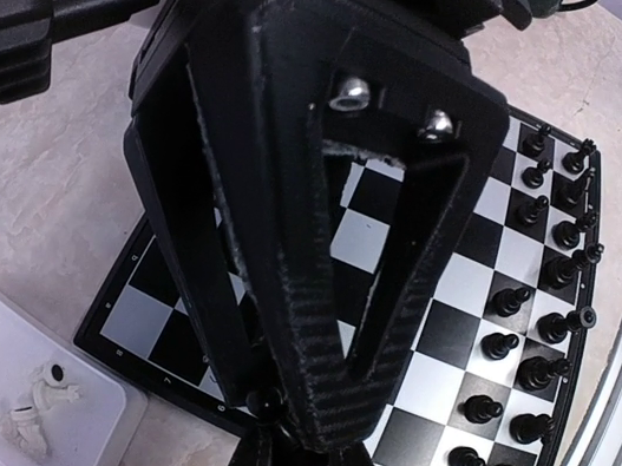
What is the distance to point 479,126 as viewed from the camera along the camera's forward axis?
7.1cm

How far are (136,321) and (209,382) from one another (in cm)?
5.3

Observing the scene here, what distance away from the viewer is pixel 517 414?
0.199 meters

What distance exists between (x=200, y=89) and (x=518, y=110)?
0.978 feet

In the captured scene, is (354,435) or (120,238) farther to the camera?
(120,238)

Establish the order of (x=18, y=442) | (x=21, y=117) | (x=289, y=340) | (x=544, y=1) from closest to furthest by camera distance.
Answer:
(x=289, y=340) → (x=18, y=442) → (x=21, y=117) → (x=544, y=1)

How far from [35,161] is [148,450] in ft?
0.737

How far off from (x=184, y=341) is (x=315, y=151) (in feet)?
0.590

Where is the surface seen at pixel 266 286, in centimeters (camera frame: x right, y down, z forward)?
(-0.7, 0.8, 6.1)

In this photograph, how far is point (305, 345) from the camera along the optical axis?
6.3 centimetres

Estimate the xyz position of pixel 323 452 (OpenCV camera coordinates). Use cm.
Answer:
(0.3, 4.3, 7.4)

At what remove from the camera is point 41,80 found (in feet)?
0.224

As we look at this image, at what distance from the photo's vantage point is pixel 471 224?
0.796 ft

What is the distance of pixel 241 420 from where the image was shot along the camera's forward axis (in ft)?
0.635

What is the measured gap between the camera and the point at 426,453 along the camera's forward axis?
0.191 meters

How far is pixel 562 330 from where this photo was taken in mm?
203

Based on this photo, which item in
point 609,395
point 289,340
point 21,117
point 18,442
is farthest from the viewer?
point 21,117

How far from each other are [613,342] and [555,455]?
0.097 meters

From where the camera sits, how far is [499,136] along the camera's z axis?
0.241 ft

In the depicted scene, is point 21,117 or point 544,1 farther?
point 544,1

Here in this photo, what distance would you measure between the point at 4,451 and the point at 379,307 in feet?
0.850

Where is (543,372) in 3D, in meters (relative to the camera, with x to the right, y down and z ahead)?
(0.126, 0.075, 0.193)

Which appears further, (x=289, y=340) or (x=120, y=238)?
(x=120, y=238)
